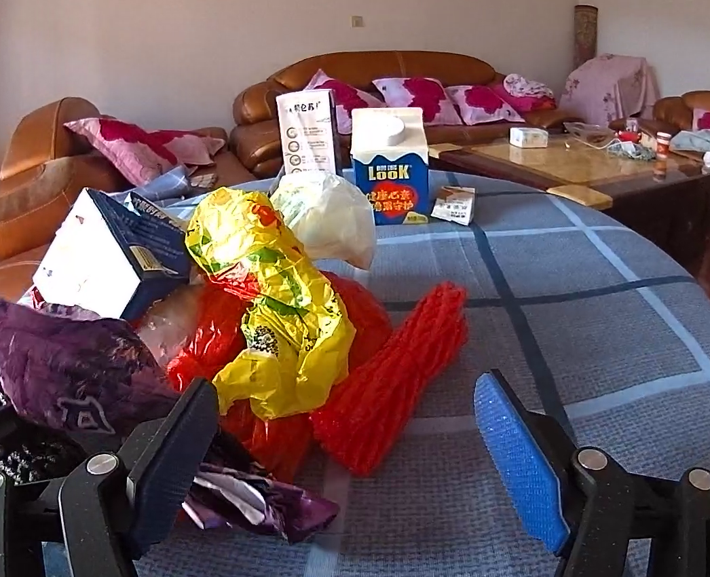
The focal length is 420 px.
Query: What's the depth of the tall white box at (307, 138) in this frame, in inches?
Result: 15.1
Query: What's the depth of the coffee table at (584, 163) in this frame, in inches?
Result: 49.1
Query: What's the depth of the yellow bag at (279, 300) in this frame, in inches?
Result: 6.2
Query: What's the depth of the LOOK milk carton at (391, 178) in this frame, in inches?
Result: 14.8
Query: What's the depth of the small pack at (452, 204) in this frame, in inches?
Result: 15.2
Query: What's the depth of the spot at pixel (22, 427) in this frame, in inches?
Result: 4.7
